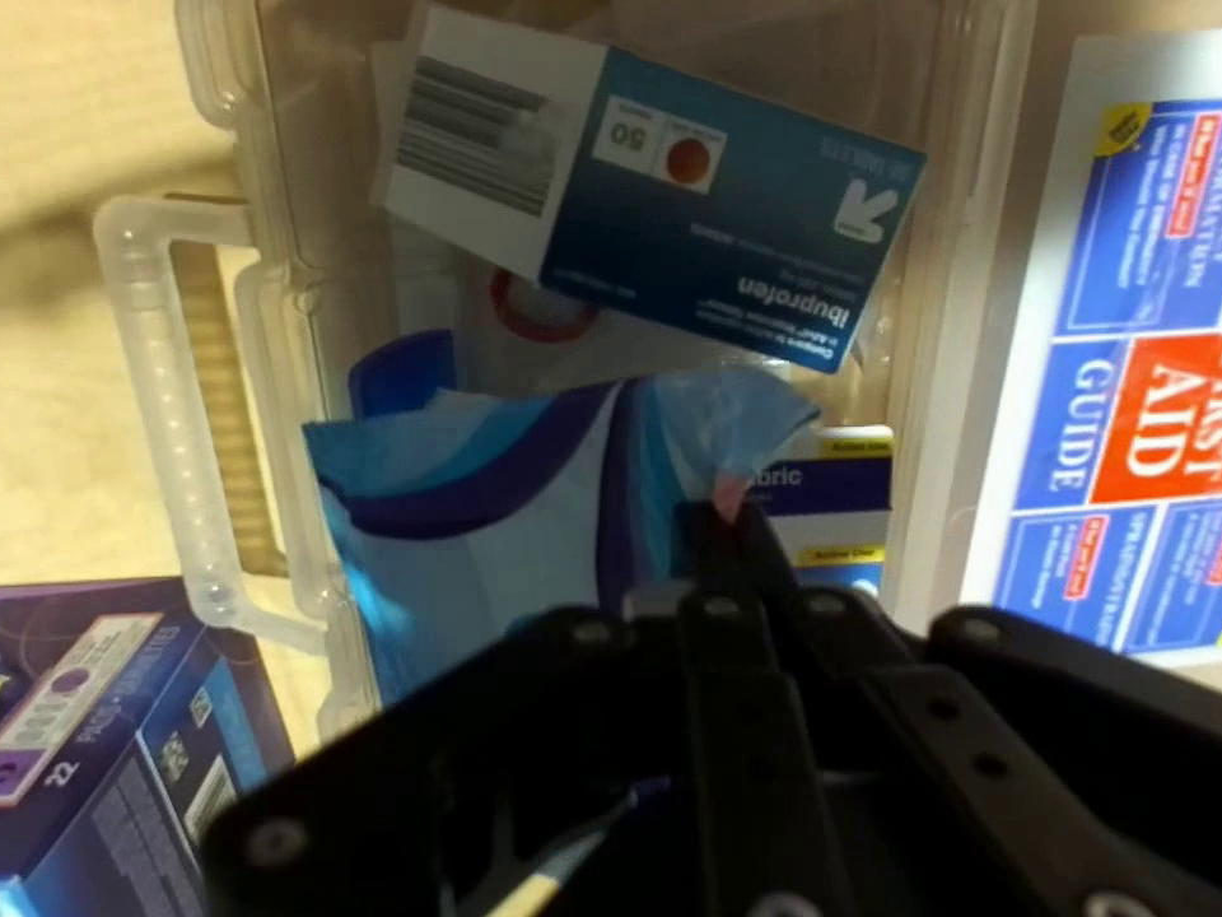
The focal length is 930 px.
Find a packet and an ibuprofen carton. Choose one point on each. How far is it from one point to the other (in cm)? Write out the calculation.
Packet: at (486, 548), depth ~ 17.7 cm
Ibuprofen carton: at (717, 218), depth ~ 20.2 cm
Gap across the image ~ 8.4 cm
Depth gap = 20.2 - 17.7 = 2.5 cm
Distance = sqrt(gap across the image**2 + depth gap**2) = sqrt(8.4**2 + 2.5**2) = 8.8 cm
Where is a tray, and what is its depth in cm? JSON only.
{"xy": [940, 344], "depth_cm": 24.1}
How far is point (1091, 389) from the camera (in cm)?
26.0
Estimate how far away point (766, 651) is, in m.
0.113
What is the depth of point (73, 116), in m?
0.275
